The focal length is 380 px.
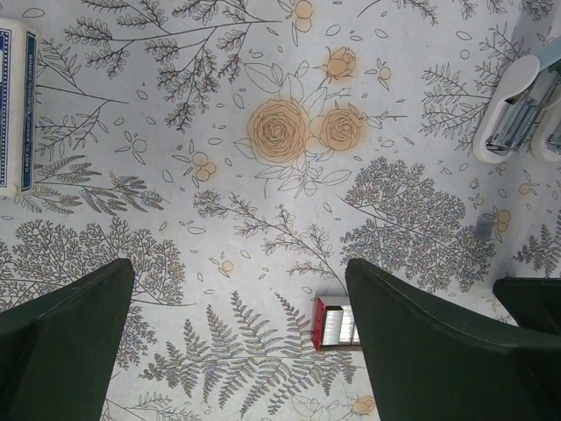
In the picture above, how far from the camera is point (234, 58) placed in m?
0.221

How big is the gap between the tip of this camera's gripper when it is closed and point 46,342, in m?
0.080

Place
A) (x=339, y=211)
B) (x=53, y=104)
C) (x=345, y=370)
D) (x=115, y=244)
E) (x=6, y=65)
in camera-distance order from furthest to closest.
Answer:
(x=345, y=370) → (x=339, y=211) → (x=115, y=244) → (x=53, y=104) → (x=6, y=65)

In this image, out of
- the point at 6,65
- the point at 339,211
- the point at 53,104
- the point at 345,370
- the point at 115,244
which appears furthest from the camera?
the point at 345,370

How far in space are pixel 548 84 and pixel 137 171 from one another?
0.258 metres

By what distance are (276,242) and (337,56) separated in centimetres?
12.2

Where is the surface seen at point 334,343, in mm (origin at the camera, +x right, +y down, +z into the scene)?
(37, 93, 265)

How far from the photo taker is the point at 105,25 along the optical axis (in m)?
0.201

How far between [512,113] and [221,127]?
0.185 m

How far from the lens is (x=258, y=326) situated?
0.263m

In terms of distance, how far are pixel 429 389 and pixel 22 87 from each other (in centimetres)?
21.8

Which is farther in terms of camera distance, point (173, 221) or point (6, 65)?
point (173, 221)

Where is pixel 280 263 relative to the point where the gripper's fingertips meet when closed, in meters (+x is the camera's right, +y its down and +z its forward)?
(0.015, 0.016, 0.108)

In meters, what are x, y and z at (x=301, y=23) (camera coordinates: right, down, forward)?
(0.012, -0.111, 0.225)

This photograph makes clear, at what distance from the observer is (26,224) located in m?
0.214

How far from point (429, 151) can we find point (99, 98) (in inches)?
8.36

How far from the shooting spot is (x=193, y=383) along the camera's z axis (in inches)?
10.30

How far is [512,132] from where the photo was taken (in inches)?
9.95

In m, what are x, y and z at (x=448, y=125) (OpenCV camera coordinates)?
(0.111, -0.056, 0.261)

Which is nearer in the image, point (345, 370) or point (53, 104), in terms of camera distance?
point (53, 104)

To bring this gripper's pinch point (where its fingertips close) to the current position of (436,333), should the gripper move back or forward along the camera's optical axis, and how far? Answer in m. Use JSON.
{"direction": "back", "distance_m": 0.065}

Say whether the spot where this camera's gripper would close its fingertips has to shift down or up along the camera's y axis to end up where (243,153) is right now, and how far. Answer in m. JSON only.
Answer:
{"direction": "up", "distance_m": 0.056}

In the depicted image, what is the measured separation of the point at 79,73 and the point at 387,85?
0.608 ft

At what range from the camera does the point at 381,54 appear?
0.789 feet

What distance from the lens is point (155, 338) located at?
248mm

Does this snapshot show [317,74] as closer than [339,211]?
Yes

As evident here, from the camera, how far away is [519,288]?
27.1 centimetres
